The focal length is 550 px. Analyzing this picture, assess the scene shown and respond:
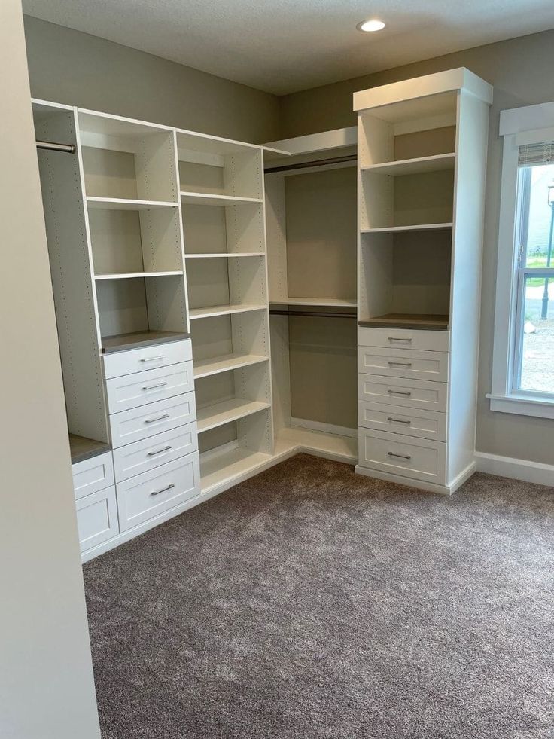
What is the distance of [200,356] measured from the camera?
3.80 meters

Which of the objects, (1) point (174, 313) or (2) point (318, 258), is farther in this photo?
(2) point (318, 258)

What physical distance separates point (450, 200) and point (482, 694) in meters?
2.75

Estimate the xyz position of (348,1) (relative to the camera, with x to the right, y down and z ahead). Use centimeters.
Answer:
(34, -175, 264)

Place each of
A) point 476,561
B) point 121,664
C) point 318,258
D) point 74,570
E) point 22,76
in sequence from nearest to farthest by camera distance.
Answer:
point 22,76 < point 74,570 < point 121,664 < point 476,561 < point 318,258

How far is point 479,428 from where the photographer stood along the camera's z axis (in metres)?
3.67

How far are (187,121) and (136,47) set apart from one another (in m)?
0.53

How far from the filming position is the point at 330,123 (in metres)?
3.98

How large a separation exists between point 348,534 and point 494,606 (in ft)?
2.70

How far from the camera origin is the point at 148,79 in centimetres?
328

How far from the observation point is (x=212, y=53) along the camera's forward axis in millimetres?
3254

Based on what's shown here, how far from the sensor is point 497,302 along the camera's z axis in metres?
3.46

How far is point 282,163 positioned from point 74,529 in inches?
133

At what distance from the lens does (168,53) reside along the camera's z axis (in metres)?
3.26

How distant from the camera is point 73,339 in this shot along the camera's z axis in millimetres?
2830

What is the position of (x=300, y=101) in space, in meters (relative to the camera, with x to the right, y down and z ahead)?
(0.18, -1.99, 4.11)

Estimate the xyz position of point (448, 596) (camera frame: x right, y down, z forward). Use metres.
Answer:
(0.74, 0.97, 2.37)

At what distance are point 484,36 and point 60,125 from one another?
2.37 metres

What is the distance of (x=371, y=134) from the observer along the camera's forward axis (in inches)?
134

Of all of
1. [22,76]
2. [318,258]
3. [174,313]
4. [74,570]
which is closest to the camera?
[22,76]

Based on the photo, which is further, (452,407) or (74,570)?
(452,407)

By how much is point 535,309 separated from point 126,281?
97.9 inches
